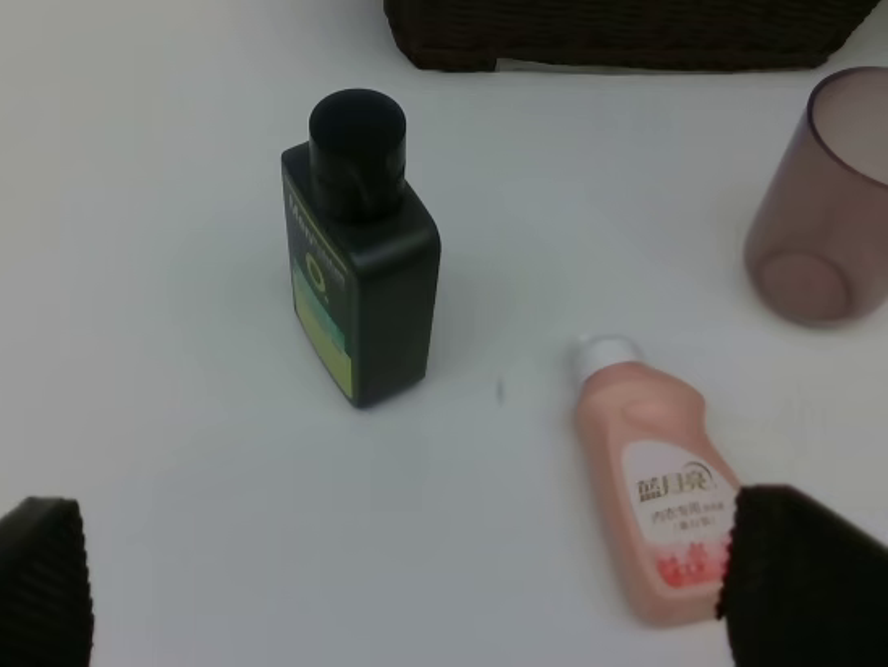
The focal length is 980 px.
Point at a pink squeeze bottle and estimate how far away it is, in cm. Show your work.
Position in the image: (667, 488)
Endpoints: (622, 337), (705, 618)
Size in the image = √((705 - 622)² + (618 - 337)²) = 293 px
True size ≈ 11.5 cm
Distance = focal length · true size / size in the image = 980 · 11.5 / 293 = 38.5 cm
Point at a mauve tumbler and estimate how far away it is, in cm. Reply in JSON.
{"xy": [817, 238], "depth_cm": 40.4}
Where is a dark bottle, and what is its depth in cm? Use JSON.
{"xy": [364, 250], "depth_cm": 34.0}
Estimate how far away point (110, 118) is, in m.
0.522
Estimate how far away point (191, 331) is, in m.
0.446
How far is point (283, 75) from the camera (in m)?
0.545
